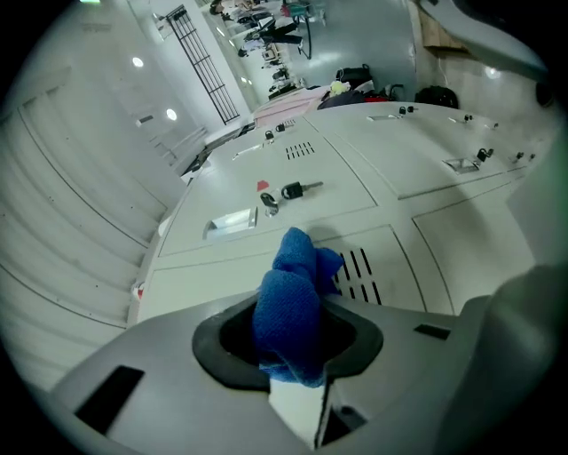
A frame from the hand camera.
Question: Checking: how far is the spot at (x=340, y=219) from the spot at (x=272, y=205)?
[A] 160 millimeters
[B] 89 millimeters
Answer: B

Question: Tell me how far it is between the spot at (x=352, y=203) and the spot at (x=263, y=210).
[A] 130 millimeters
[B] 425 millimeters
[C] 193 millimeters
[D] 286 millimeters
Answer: A

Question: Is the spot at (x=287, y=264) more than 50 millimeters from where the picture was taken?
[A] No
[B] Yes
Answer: B

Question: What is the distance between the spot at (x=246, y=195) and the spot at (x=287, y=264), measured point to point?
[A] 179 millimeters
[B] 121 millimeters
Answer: A

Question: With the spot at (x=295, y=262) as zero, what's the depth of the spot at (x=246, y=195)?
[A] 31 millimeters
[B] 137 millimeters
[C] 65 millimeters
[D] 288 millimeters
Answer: B

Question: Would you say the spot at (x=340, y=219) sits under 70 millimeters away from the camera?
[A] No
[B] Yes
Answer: A

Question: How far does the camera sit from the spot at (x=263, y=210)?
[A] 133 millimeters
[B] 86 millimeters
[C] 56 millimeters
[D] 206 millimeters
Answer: D

